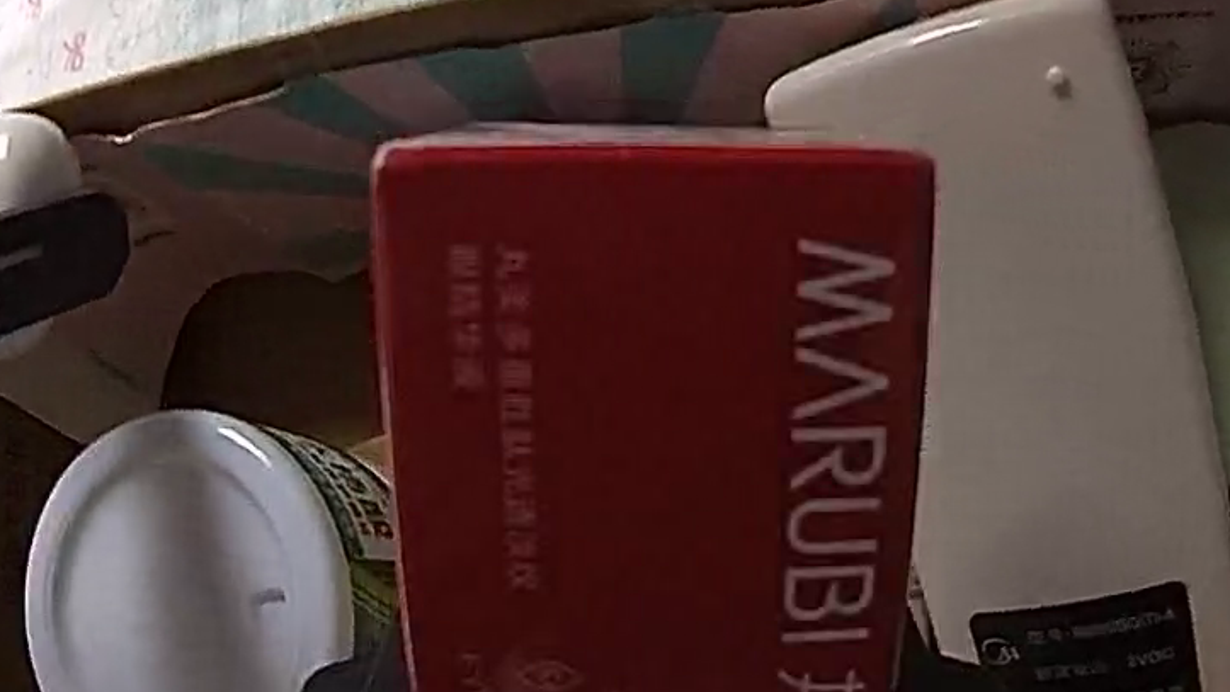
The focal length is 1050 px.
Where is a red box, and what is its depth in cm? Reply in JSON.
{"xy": [655, 352], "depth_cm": 8.0}
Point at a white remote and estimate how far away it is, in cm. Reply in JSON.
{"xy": [1070, 490], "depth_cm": 15.8}
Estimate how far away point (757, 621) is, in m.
0.085
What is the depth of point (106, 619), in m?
0.159
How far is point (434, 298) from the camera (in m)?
0.079
